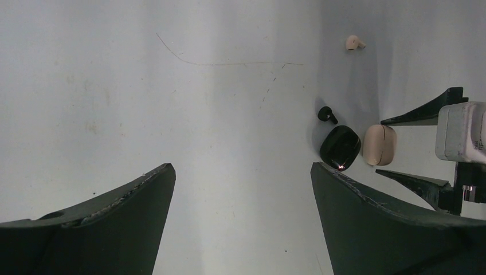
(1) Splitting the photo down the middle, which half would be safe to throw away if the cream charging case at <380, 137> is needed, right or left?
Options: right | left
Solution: left
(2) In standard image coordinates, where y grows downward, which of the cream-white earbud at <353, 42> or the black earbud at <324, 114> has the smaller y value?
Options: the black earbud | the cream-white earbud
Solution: the cream-white earbud
